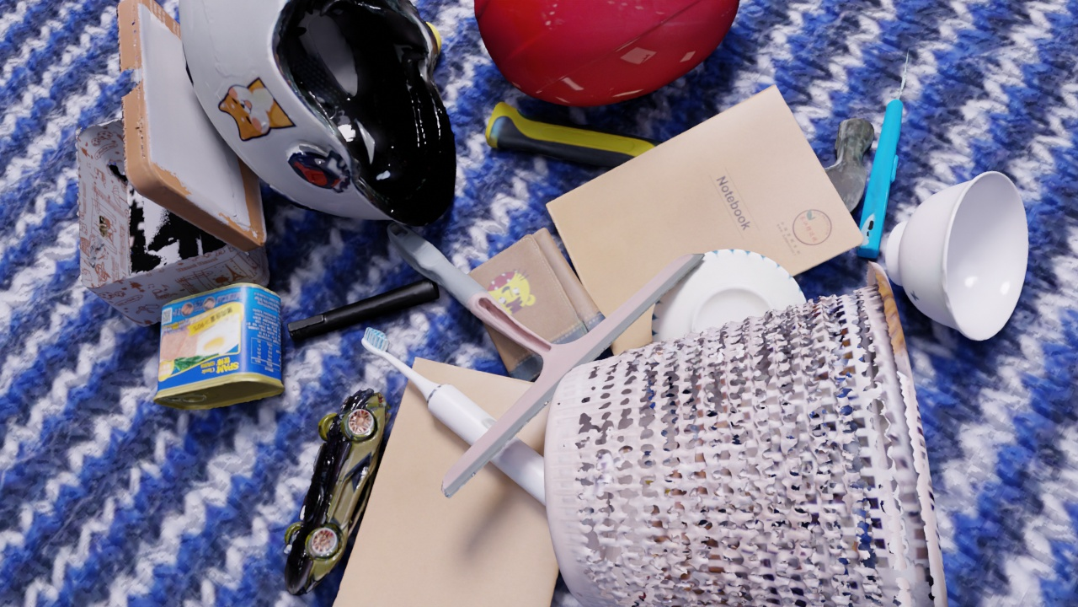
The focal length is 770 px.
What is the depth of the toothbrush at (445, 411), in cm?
56.4
